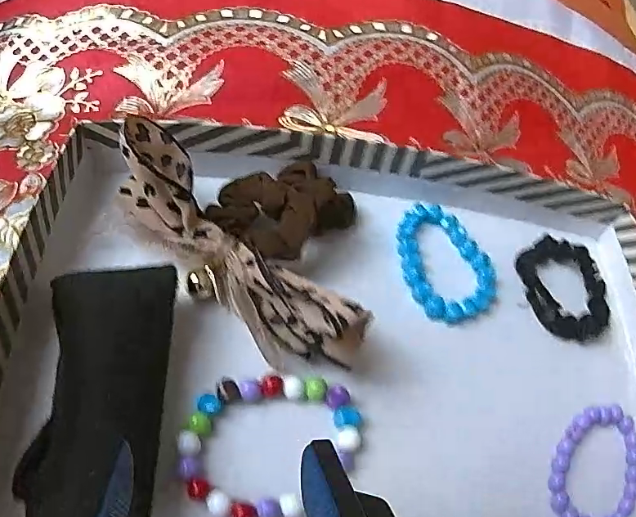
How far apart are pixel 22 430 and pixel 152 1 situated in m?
0.301

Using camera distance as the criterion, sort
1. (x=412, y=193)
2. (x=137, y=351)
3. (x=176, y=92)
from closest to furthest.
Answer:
(x=137, y=351), (x=412, y=193), (x=176, y=92)

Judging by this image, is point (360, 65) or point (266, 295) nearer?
point (266, 295)

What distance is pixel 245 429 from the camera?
0.625 ft

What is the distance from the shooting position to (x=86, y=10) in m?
0.311

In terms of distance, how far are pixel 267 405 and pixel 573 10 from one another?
44.8cm

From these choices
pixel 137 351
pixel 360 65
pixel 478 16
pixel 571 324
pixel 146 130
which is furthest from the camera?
pixel 478 16

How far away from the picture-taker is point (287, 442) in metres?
0.191

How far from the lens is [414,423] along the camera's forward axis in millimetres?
206

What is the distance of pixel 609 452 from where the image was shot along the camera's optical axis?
21.5cm

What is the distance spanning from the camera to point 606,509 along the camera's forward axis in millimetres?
196

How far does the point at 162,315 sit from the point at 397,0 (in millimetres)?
305

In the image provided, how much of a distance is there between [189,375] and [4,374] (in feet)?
0.250

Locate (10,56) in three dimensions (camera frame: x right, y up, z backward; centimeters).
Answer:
(-20.9, 15.6, -29.4)

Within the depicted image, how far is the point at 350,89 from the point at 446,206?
0.338 ft

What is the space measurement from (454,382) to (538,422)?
49mm

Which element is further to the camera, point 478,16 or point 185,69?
point 478,16

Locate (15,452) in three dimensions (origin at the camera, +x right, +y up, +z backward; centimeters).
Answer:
(-11.3, -7.2, -15.6)

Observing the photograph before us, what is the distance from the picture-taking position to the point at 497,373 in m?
0.229

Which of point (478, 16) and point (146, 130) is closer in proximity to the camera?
point (146, 130)

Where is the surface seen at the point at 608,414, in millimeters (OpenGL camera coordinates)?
(154, -71, -221)

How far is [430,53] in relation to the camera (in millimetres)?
342

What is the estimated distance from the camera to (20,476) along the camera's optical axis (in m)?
0.141
